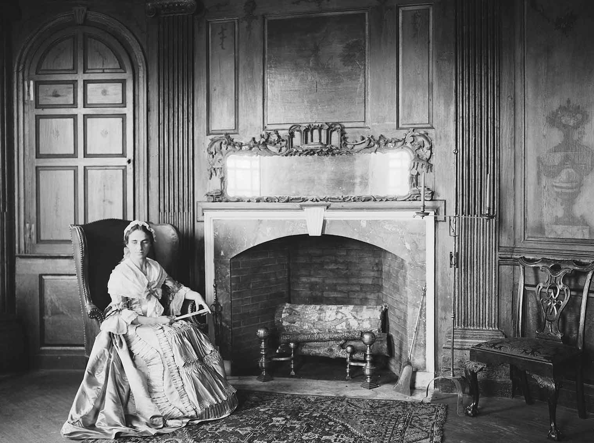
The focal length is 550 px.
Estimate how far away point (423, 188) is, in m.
3.904
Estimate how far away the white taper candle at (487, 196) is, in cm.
397.3
